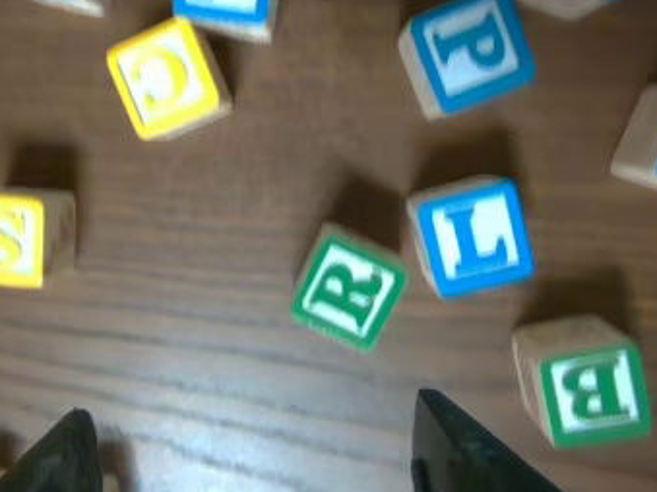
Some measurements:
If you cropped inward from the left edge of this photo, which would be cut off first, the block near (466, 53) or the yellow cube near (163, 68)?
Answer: the yellow cube
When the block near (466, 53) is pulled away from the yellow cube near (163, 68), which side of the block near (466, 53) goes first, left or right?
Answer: right
